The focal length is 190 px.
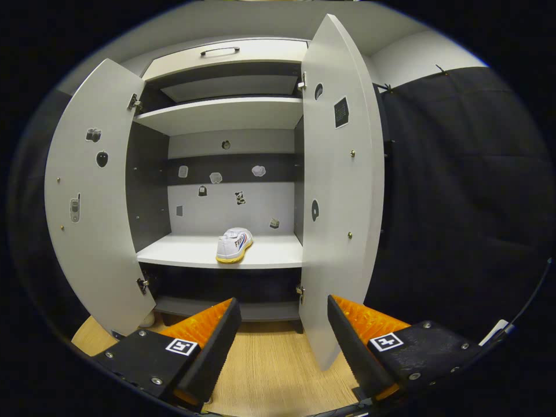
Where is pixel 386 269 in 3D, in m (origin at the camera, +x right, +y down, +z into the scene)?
(0.645, 0.410, 0.908)

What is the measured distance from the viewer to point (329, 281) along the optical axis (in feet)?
0.808

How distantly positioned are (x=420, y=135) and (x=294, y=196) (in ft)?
2.656

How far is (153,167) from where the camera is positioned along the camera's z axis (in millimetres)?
509

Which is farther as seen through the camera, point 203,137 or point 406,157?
point 406,157

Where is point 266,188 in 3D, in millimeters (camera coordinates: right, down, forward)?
(-41, -83, 673)

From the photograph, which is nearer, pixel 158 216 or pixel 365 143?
pixel 365 143

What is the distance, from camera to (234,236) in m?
0.491

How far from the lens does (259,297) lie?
1.686 ft

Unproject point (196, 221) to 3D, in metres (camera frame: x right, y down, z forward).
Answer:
(-0.316, 0.056, 0.665)

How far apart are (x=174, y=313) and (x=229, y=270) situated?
0.321m

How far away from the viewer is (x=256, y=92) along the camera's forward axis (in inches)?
22.20

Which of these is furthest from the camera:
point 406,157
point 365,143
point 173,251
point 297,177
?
point 406,157

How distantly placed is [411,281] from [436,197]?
0.533 m

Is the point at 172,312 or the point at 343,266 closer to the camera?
the point at 343,266

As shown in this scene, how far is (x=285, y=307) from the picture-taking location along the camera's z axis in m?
0.465

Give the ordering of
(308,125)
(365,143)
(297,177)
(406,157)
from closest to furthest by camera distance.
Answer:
(365,143) < (308,125) < (297,177) < (406,157)

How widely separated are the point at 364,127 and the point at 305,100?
0.908 feet

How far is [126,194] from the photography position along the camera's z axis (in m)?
0.374

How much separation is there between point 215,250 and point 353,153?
452 millimetres

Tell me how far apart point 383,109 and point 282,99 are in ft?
2.784

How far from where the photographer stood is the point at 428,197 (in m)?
0.696

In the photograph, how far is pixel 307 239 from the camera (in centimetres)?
37.9
